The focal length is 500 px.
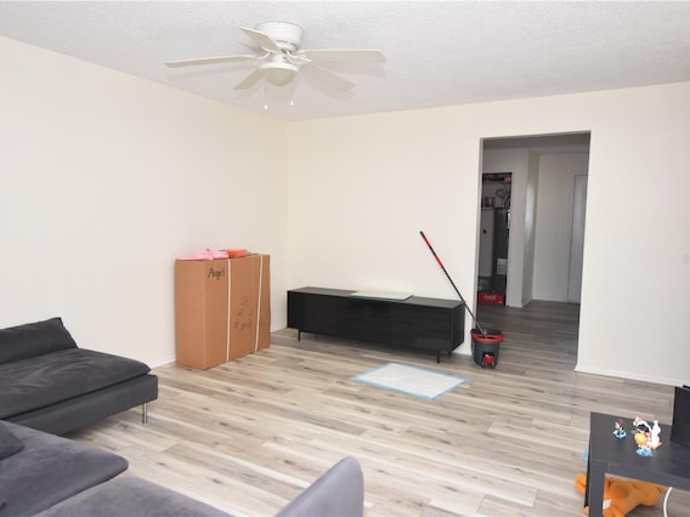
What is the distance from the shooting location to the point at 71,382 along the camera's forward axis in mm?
2861

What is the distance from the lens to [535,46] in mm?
3281

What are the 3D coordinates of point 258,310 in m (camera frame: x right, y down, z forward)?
(-0.89, 0.53, 5.07)

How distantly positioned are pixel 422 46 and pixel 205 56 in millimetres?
1533

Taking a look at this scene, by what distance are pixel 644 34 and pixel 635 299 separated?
2303mm

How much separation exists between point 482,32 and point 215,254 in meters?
2.91

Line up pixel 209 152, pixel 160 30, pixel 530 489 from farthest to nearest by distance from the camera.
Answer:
pixel 209 152 → pixel 160 30 → pixel 530 489

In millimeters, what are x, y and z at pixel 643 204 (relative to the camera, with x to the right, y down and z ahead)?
(2572, -466, 4332)

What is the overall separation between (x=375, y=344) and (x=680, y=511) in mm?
3217

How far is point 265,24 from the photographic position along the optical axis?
285 cm

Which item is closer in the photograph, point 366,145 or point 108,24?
point 108,24

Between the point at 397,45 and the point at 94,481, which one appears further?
the point at 397,45

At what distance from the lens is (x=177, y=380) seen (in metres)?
4.18

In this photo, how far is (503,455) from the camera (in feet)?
9.72

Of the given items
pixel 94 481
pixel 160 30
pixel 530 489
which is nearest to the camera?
pixel 94 481

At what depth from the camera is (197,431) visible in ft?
10.5

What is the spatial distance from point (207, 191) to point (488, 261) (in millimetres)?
5067

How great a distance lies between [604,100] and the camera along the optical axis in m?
4.42

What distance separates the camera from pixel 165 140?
4.46 m

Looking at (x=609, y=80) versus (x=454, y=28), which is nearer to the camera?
(x=454, y=28)

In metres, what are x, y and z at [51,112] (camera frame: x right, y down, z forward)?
(-2.13, -1.06, 3.58)

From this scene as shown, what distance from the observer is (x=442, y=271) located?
17.2 ft

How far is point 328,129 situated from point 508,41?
2893mm
